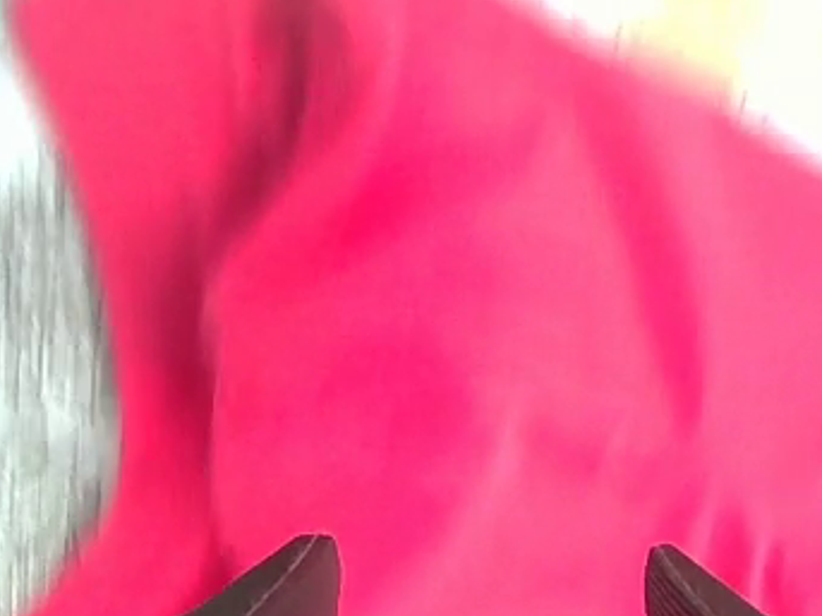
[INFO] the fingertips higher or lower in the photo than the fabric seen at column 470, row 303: lower
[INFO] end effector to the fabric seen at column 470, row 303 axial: 2.6 in
